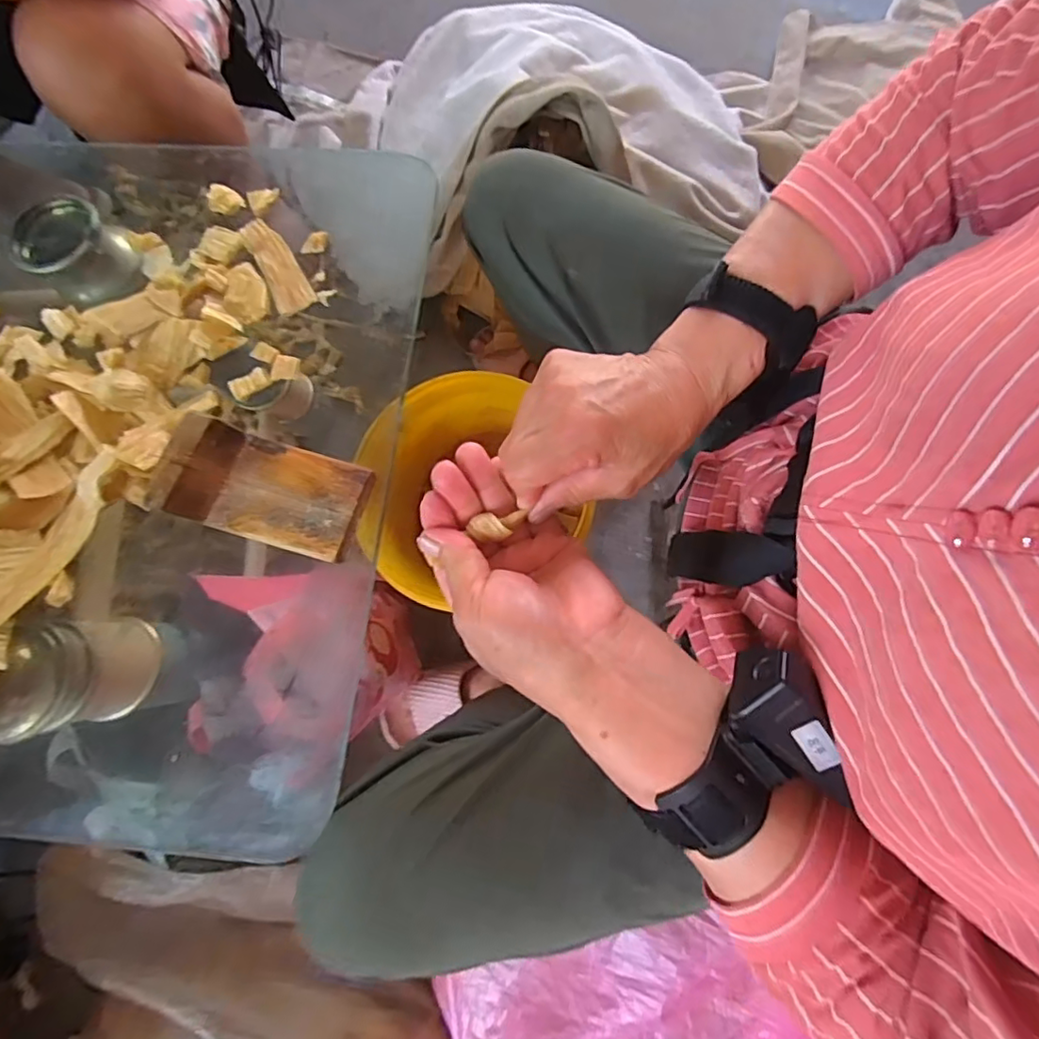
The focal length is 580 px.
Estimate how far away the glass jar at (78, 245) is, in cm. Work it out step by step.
Opposite edges: (29, 207), (118, 298)
Physical size ≈ 10.6 cm
Size in pixels = sqrt((118 - 29)^2 + (298 - 207)^2) = 127 px
Depth = focal length * physical size / size in pixels = 580 * 10.6 / 127 = 48.4 cm
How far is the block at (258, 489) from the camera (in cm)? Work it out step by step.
Opposite edges: (161, 457), (358, 521)
Physical size ≈ 12.6 cm
Size in pixels = sqrt((358 - 161)^2 + (521 - 457)^2) = 207 px
Depth = focal length * physical size / size in pixels = 580 * 12.6 / 207 = 35.3 cm
